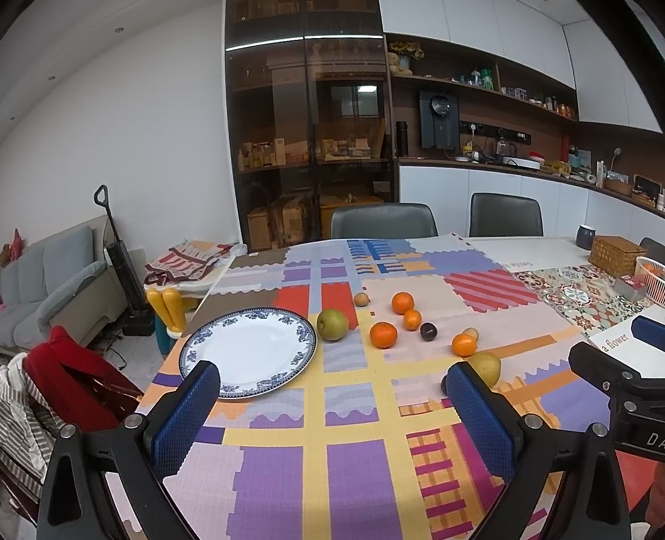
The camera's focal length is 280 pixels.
Does point (232, 284) sit beyond the 300mm mark from the camera? Answer in JSON.
=> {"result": true}
what is distance between point (400, 290) and point (138, 293)
(in millimetres) Answer in JSON.
=> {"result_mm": 1875}
How much further from the camera does point (400, 290) appear to be than point (289, 501)? (in millimetres) Answer in JSON.
=> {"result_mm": 364}
